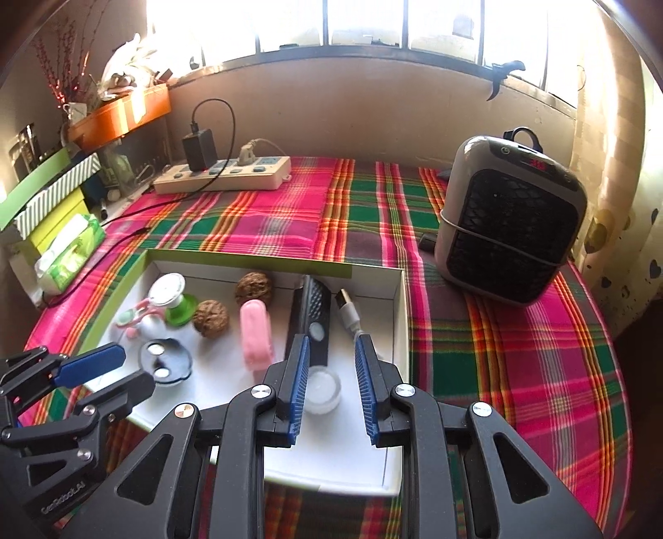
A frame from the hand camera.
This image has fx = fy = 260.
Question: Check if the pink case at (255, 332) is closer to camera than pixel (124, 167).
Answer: Yes

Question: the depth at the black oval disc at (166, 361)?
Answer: 0.147 m

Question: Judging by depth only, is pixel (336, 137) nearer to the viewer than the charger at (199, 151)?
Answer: No

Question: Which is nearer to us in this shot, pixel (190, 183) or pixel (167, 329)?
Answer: Pixel (167, 329)

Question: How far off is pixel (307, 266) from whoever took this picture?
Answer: 0.189 m

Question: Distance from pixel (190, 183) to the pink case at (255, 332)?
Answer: 0.326 m

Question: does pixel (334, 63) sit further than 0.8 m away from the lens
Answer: No

